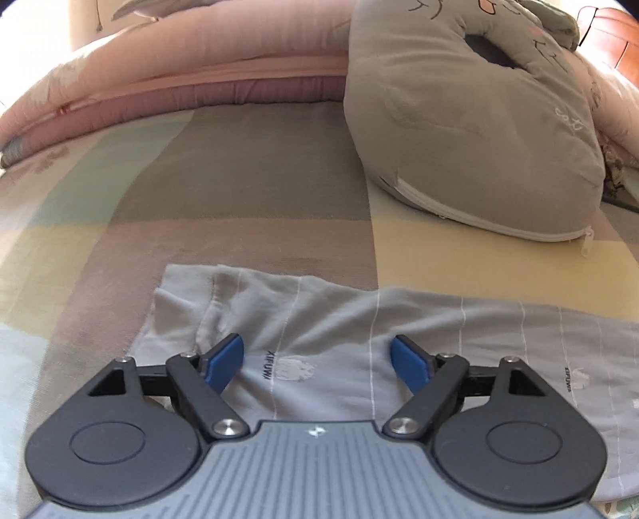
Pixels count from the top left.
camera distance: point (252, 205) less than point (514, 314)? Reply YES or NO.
NO
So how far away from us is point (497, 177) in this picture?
The range from the camera to point (497, 177) is 0.194 m.
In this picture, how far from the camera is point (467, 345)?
In this image, the depth of point (467, 345) is roughly 0.154 m.
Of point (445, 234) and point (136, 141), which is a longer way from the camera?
Of point (445, 234) and point (136, 141), the more remote from the camera is point (136, 141).
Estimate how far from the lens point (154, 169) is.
Point (154, 169) appears at a camera distance of 0.283 m.
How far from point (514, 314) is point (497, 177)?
The estimated distance from point (514, 314) to point (497, 177) is 0.107 m.
